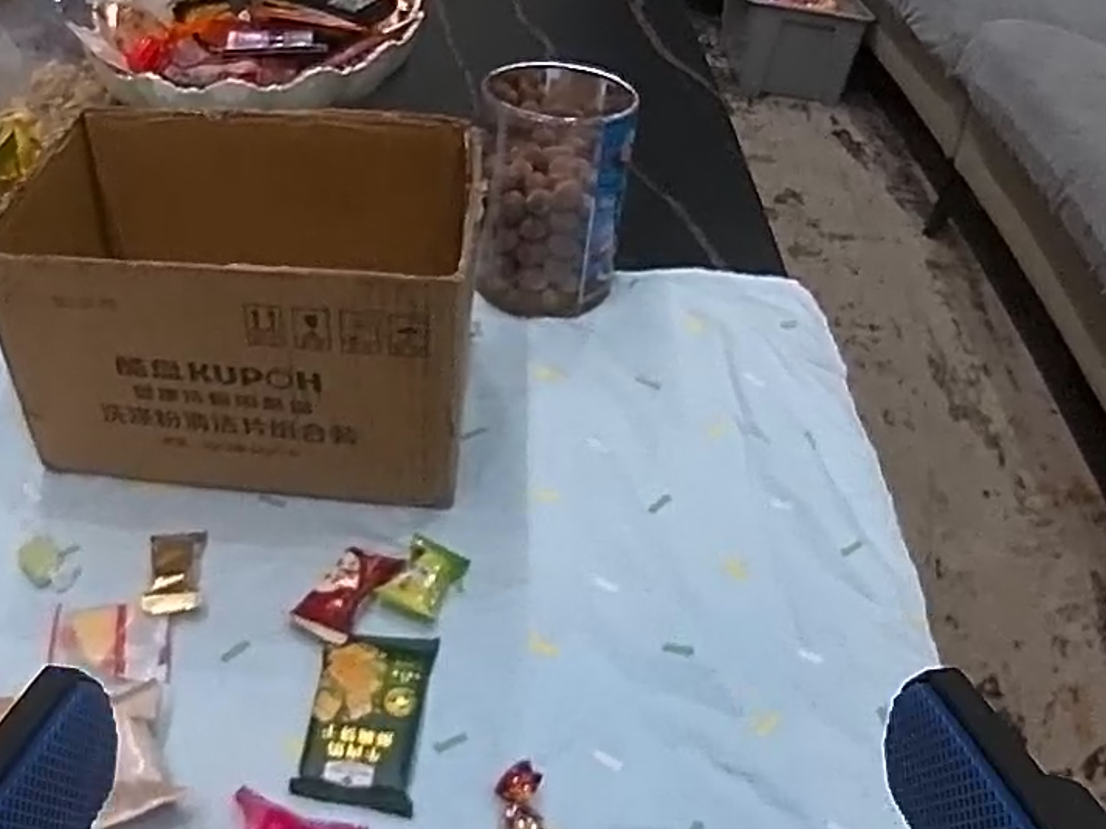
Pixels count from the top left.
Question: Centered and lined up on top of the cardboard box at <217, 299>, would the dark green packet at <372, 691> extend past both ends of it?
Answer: No

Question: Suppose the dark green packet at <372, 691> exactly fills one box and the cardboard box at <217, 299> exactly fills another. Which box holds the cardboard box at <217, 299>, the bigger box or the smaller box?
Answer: The bigger box

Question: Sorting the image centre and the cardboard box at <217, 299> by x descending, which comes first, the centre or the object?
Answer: The centre

